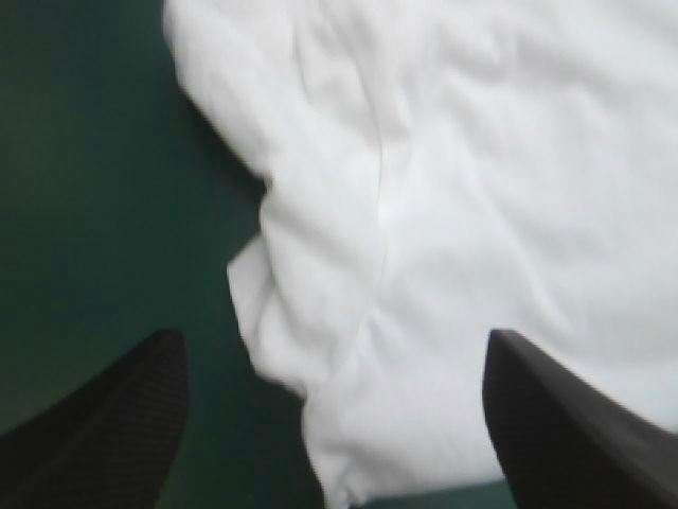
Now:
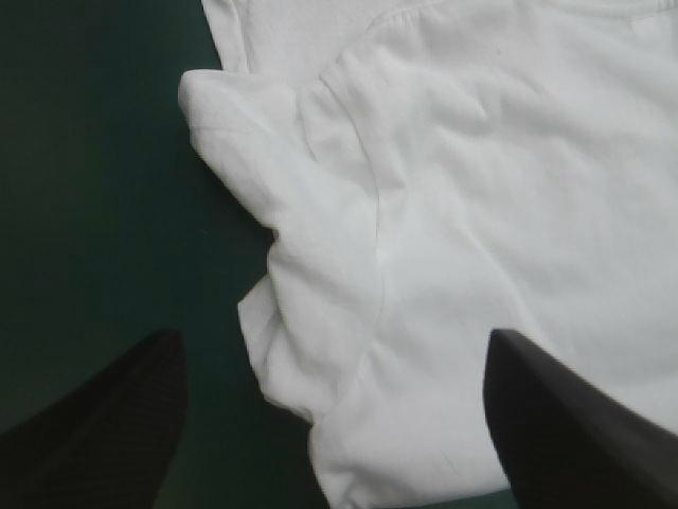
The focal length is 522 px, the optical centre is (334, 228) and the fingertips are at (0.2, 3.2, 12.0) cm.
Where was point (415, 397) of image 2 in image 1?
[417, 372]
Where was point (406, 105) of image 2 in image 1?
[413, 40]
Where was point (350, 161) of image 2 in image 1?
[351, 105]
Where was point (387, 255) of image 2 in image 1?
[389, 213]
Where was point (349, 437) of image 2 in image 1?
[345, 414]
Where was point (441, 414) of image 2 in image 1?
[444, 392]
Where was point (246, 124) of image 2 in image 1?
[238, 56]
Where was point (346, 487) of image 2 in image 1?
[341, 470]
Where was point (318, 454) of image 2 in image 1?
[312, 433]
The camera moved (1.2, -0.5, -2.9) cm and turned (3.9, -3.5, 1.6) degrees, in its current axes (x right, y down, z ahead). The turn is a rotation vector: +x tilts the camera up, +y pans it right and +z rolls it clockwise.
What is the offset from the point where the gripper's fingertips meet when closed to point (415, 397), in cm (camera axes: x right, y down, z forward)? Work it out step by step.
Match in image 1: (417, 372)
Lens distortion: small
Corrected for the turn = (417, 372) rotated by (-3.9, 3.5, -1.6) degrees = (457, 410)
Parallax in x = 457 − 415 = 42 px
Pixels from centre = 457 − 334 = 123 px
Depth = (focal length × move right − pixels from centre × move ahead) ÷ parallax = (522 × 1.2 − 123 × (-2.9)) ÷ 42 = (626.4 − (-356.7)) ÷ 42 = 983.1 ÷ 42 = 23.4 cm
Right of the camera = (x − centre x) × depth ÷ focal length = (415 − 334) × 23.4 ÷ 522 = 3.6 cm
Down from the camera = (y − centre y) × depth ÷ focal length = (397 − 228) × 23.4 ÷ 522 = 7.6 cm
Offset = (right, down, depth) − fingertips = (3.6, 7.6, 23.4) − (0.2, 3.2, 12.0) = (3.4, 4.4, 11.4) cm
Between the fingers? no
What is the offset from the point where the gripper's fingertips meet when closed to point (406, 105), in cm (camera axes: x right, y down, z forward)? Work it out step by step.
Match in image 1: (413, 40)
Lens distortion: small
Corrected for the turn = (413, 40) rotated by (-3.9, 3.5, -1.6) degrees = (439, 75)
Parallax in x = 439 − 406 = 33 px
Pixels from centre = 439 − 334 = 105 px
Depth = (focal length × move right − pixels from centre × move ahead) ÷ parallax = (522 × 1.2 − 105 × (-2.9)) ÷ 33 = (626.4 − (-304.5)) ÷ 33 = 930.9 ÷ 33 = 28.2 cm
Right of the camera = (x − centre x) × depth ÷ focal length = (406 − 334) × 28.2 ÷ 522 = 3.9 cm
Down from the camera = (y − centre y) × depth ÷ focal length = (105 − 228) × 28.2 ÷ 522 = -6.6 cm
Offset = (right, down, depth) − fingertips = (3.9, -6.6, 28.2) − (0.2, 3.2, 12.0) = (3.7, -9.8, 16.2) cm
Between the fingers? no
